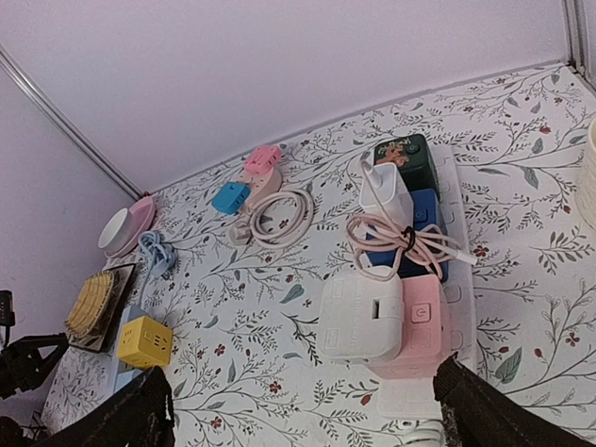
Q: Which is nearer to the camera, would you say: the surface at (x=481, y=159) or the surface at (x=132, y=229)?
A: The surface at (x=481, y=159).
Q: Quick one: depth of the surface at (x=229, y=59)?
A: The camera is 54.2 cm from the surface at (x=229, y=59).
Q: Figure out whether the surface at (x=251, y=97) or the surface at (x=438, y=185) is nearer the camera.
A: The closer one is the surface at (x=438, y=185).
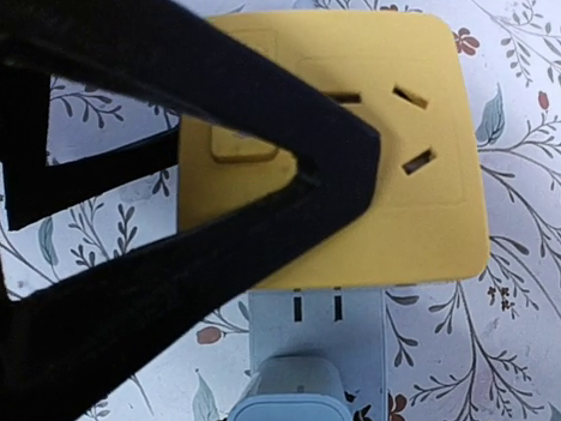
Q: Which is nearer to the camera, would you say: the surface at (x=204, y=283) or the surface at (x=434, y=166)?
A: The surface at (x=204, y=283).
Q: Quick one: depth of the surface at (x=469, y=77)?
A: The camera is 16.7 cm from the surface at (x=469, y=77).
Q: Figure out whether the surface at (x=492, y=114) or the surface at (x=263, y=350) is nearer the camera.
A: The closer one is the surface at (x=263, y=350).
